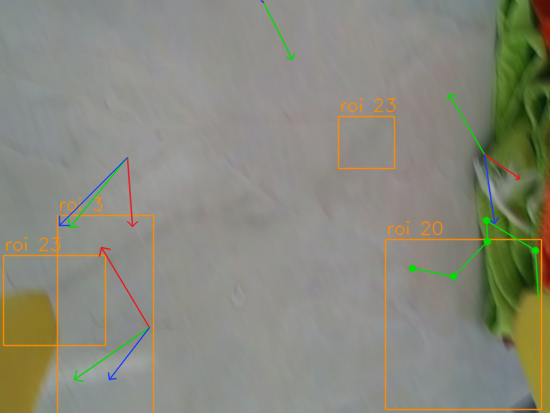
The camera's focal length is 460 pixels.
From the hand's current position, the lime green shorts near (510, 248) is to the right.
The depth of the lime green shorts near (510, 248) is 0.411 metres.
